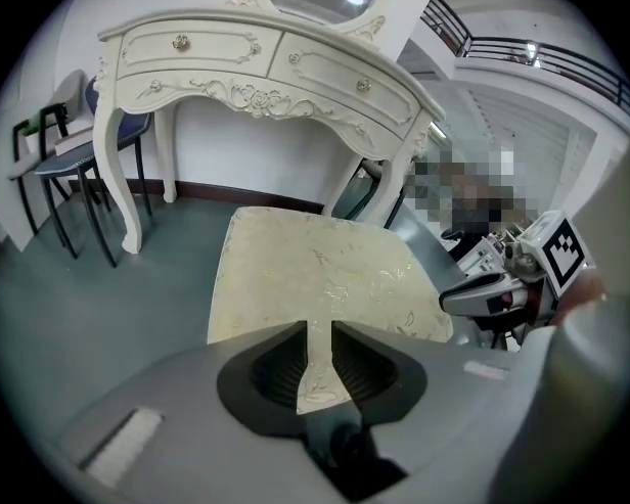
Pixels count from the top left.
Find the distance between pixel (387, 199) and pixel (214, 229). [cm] 77.3 centimetres
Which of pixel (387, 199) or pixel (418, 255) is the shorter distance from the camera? pixel (387, 199)
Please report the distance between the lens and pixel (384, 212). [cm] 53.9 centimetres
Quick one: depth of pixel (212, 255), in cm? 59.4 centimetres
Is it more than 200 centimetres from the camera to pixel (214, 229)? no
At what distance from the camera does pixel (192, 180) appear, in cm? 67.6 centimetres
